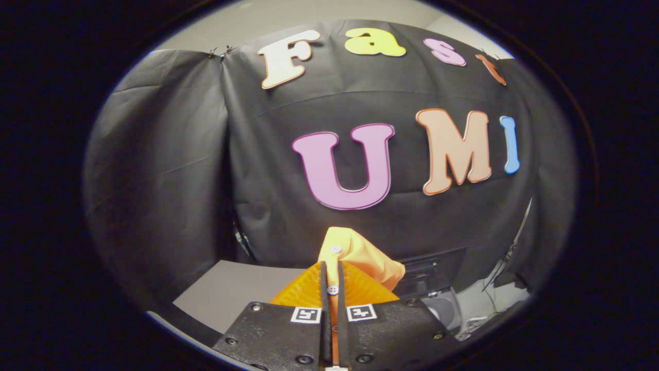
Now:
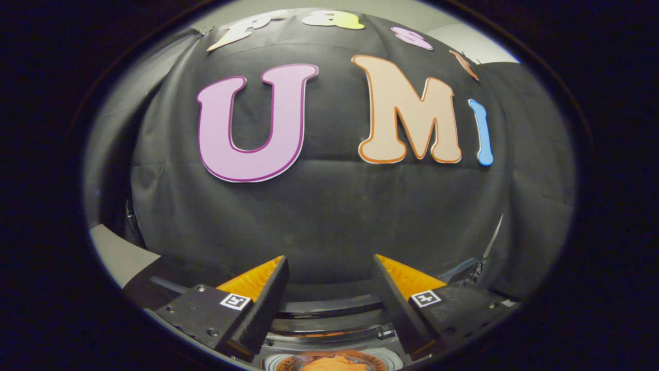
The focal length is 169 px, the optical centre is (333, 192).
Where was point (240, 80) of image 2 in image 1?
[332, 136]
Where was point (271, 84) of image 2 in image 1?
[361, 143]
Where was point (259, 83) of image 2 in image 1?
[350, 140]
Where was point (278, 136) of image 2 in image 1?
[373, 182]
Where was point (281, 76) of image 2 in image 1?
[367, 135]
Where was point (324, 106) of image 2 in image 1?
[401, 159]
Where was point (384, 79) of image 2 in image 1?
[439, 132]
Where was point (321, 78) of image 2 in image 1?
[395, 137]
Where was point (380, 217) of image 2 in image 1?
[433, 218]
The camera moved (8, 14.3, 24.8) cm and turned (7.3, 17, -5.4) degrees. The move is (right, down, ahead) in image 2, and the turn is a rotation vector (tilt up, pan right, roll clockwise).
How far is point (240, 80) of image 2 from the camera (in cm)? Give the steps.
Match in image 1: (332, 136)
Lens distortion: too large to triangulate
Depth ≈ 23.9 cm
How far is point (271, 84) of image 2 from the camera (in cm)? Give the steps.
Match in image 1: (361, 143)
Lens distortion: too large to triangulate
Depth ≈ 25.3 cm
